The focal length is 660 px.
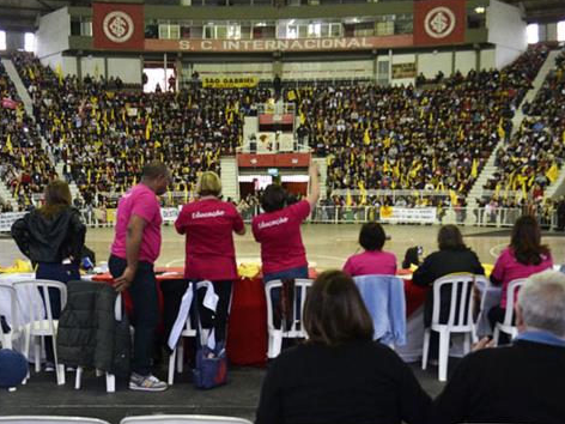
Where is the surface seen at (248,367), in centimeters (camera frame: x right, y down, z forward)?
(-30, 135, 577)

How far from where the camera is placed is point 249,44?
126 feet

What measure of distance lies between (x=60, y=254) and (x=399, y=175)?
78.4 feet

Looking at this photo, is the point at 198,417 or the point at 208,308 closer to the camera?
the point at 198,417

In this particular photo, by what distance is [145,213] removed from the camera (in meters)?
4.85

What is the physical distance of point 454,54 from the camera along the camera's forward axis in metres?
38.3

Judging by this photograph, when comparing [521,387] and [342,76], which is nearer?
[521,387]

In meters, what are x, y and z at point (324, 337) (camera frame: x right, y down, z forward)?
(0.16, 0.47, 2.51)

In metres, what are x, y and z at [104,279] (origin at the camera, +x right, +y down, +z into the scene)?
(-1.55, 0.59, 5.72)

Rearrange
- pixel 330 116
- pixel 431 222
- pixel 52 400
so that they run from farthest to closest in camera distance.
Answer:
1. pixel 330 116
2. pixel 431 222
3. pixel 52 400

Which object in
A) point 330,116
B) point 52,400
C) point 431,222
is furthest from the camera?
point 330,116

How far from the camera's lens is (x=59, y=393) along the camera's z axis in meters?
5.03

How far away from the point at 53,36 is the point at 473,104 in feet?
77.6

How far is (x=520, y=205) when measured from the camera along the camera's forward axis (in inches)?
957

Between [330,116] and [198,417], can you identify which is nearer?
[198,417]

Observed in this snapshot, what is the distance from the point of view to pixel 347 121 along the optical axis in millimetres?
33460

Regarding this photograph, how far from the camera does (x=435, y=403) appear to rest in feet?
8.27

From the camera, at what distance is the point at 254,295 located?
5.70 metres

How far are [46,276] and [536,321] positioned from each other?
405 cm

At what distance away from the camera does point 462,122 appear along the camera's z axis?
31.4 metres

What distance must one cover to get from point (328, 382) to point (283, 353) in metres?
0.20

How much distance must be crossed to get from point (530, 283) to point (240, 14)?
37524mm

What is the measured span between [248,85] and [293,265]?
34880mm
